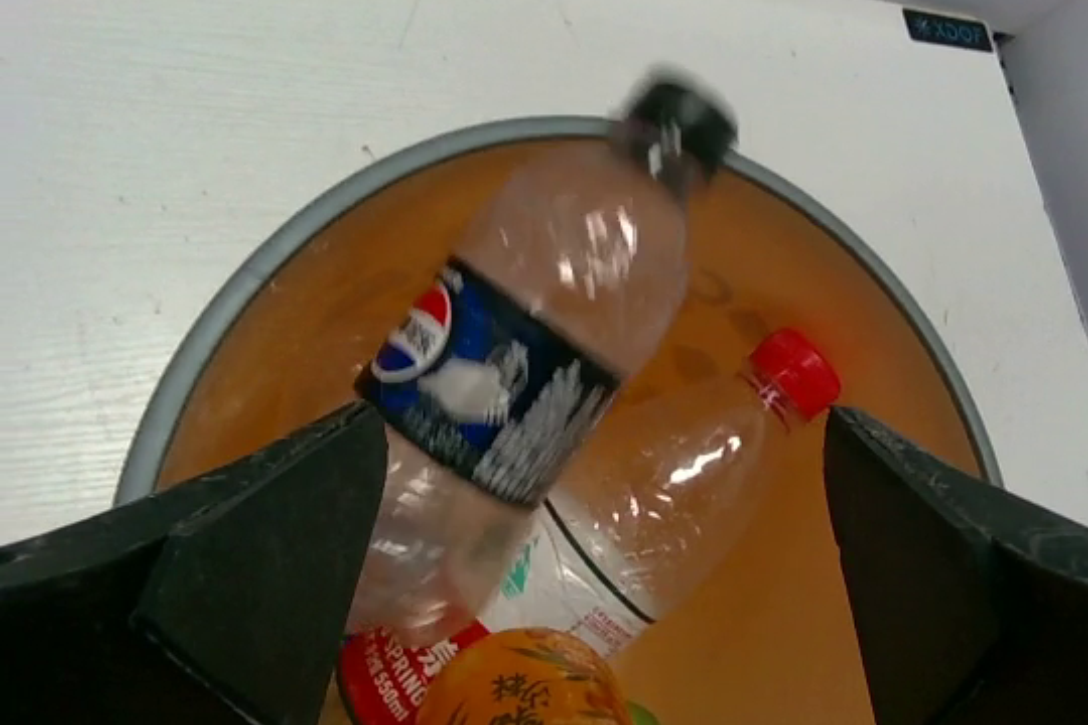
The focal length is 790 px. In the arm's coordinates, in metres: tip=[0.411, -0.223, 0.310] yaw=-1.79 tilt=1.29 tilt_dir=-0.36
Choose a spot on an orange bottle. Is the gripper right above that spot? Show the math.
Orange bottle: at (520, 723)
Spot straight below the gripper: (496, 481)
Error right in the image ~ 0.013 m
Error up in the image ~ -0.059 m
Image right, in the arm's axes = (cos(yaw), sin(yaw)) = (cos(-1.79), sin(-1.79)) = (-0.217, -0.976)
Image up, in the arm's axes = (-sin(yaw), cos(yaw)) = (0.976, -0.217)
Move = error right * image right + error up * image up = 0.013 * (-0.217, -0.976) + (-0.059) * (0.976, -0.217) = (-0.060, 0.000) m
Target = tip + move = (0.411, -0.223) + (-0.060, 0.000) = (0.351, -0.223) m
Distance to move = sqrt((-0.060)**2 + 0.000**2) = 0.060 m
Lined up (within 0.02 m)? 0.060 >= 0.02, so no
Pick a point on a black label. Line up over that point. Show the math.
Black label: at (476, 381)
Spot straight below the gripper: (496, 481)
Error right in the image ~ -0.011 m
Error up in the image ~ 0.022 m
Image right, in the arm's axes = (cos(yaw), sin(yaw)) = (cos(-1.79), sin(-1.79)) = (-0.217, -0.976)
Image up, in the arm's axes = (-sin(yaw), cos(yaw)) = (0.976, -0.217)
Move = error right * image right + error up * image up = -0.011 * (-0.217, -0.976) + 0.022 * (0.976, -0.217) = (0.024, 0.006) m
Target = tip + move = (0.411, -0.223) + (0.024, 0.006) = (0.435, -0.217) m
Distance to move = sqrt(0.024**2 + 0.006**2) = 0.025 m
Lined up to begin with (within 0.02 m)? 0.025 >= 0.02, so no
